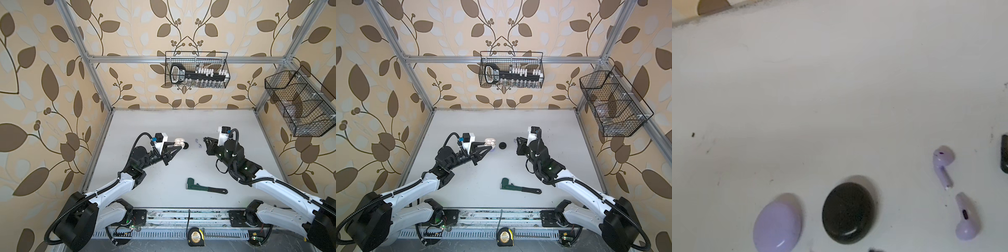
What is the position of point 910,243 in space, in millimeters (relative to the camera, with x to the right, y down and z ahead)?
(58, 87, 298)

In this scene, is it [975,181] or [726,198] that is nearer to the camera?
[975,181]

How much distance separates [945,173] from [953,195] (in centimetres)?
1.8

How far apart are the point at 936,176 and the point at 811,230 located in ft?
0.415

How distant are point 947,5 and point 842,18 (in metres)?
0.145

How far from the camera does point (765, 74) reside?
1.620 feet

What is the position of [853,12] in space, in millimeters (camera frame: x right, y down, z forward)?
(20, -148, 467)

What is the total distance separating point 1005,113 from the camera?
30.6 centimetres

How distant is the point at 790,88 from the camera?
45.6cm

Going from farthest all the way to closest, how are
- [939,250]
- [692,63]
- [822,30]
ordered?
[692,63]
[822,30]
[939,250]

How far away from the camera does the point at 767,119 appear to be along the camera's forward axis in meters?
0.449

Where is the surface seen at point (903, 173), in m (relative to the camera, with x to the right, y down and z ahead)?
(0.058, 0.038, 0.328)

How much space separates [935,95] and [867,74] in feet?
0.292

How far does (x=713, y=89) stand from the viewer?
0.538 m

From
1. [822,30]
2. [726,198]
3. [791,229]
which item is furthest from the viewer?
[822,30]

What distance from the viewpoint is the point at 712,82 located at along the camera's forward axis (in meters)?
0.549

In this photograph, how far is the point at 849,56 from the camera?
0.431 m

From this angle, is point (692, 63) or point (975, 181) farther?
point (692, 63)

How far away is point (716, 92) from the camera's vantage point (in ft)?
1.740

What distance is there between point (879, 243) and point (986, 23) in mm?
232

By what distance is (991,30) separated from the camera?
1.150ft

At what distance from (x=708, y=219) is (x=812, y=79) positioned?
194 millimetres

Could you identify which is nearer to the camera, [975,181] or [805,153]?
[975,181]
